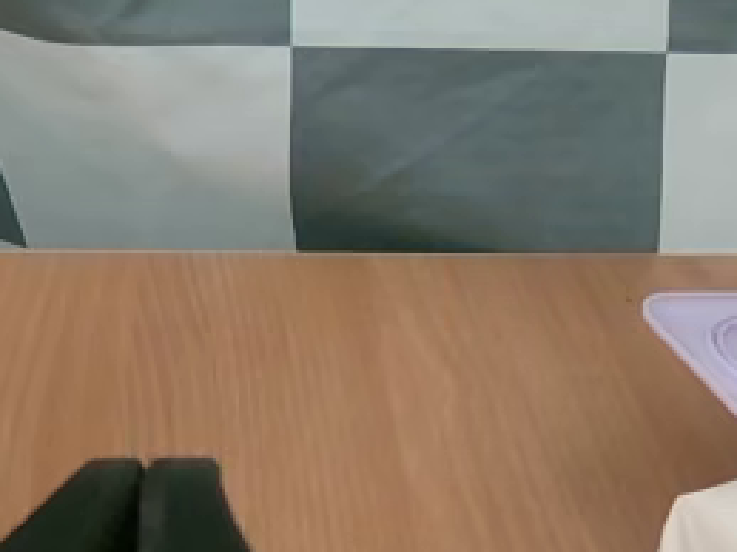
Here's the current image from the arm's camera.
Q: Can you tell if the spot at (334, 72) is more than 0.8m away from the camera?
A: No
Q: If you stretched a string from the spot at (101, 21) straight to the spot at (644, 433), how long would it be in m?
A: 0.258m
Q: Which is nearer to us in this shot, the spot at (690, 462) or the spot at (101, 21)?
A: The spot at (690, 462)
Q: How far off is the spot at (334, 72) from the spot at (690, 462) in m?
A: 0.205m
